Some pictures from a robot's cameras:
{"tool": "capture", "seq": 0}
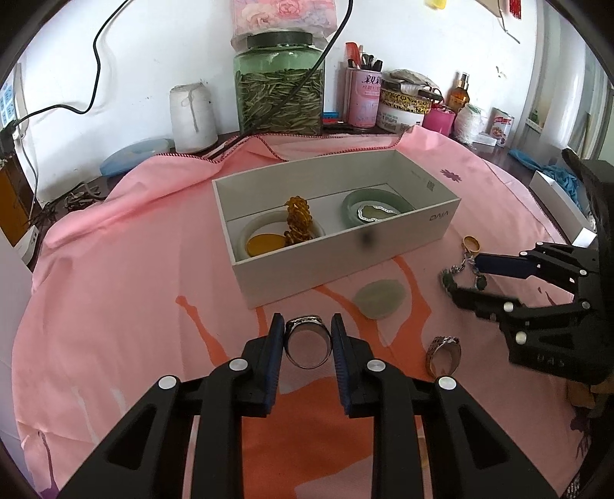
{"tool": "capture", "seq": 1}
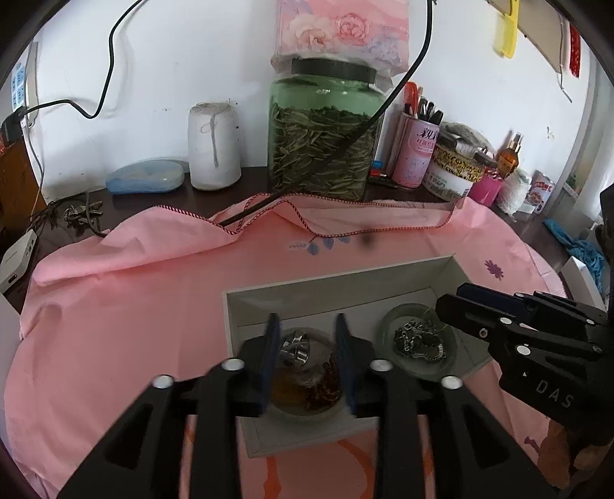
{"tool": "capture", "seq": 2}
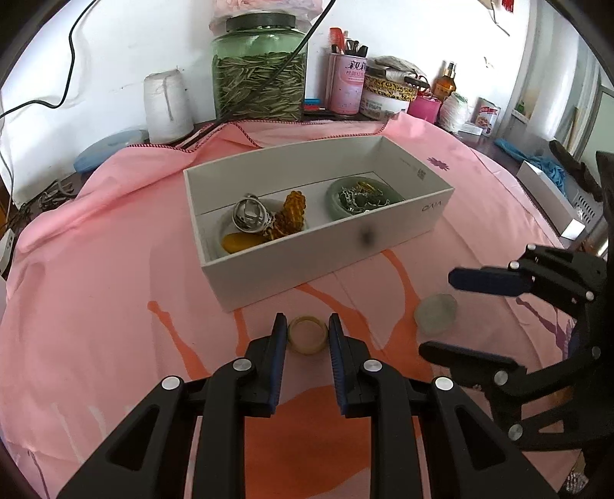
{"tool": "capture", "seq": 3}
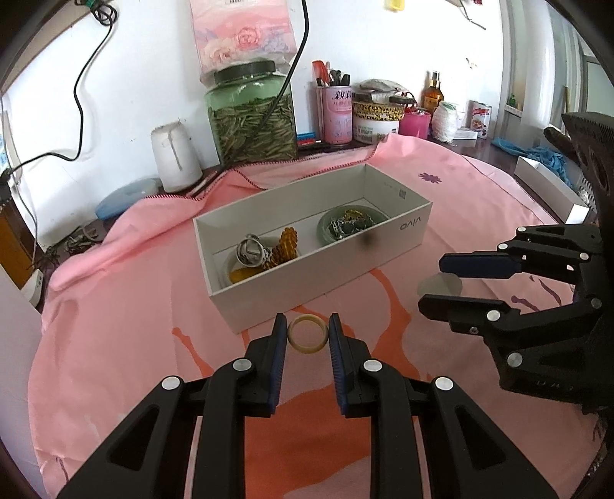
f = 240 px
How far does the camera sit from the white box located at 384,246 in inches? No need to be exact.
About 7 inches.
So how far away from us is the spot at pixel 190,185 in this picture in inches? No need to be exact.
About 14 inches.
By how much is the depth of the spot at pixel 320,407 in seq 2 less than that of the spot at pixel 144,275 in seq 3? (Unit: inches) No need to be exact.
4 inches.
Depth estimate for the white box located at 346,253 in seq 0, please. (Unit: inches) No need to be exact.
About 6 inches.
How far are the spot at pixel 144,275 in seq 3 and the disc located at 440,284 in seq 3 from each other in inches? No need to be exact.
About 11 inches.
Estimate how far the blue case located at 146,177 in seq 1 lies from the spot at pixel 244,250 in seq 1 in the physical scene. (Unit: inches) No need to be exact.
About 9 inches.
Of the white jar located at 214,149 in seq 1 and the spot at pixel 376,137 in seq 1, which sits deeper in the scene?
The white jar located at 214,149 in seq 1.
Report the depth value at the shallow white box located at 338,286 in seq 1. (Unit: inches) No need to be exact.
About 6 inches.
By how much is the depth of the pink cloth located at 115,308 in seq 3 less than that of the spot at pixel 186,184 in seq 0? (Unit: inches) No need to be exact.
2 inches.
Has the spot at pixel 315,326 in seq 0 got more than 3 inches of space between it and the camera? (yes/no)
Yes.
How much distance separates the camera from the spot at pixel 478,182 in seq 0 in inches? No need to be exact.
About 11 inches.
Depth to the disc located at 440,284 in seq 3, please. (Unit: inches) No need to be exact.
About 6 inches.
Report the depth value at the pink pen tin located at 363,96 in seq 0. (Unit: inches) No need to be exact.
About 13 inches.
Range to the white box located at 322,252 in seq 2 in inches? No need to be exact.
About 5 inches.
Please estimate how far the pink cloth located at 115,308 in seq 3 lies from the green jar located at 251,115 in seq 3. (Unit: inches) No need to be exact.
About 11 inches.
